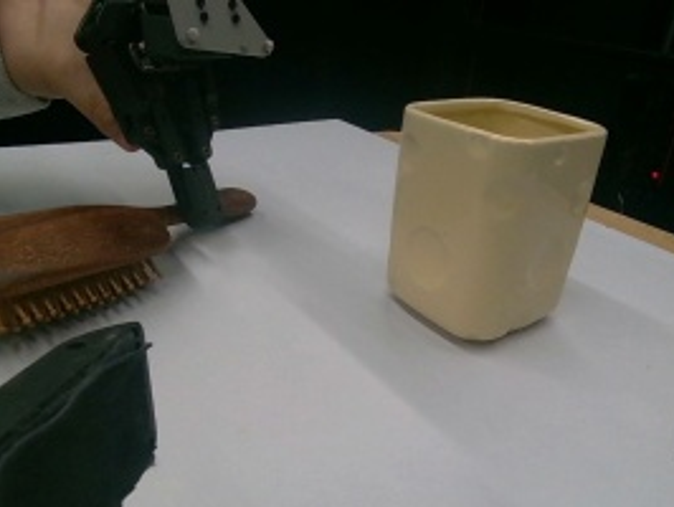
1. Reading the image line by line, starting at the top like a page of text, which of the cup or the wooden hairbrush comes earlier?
the cup
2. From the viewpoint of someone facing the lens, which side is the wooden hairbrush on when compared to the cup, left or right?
right
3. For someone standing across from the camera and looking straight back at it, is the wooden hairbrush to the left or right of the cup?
right
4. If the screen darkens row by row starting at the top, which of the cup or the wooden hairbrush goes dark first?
the cup
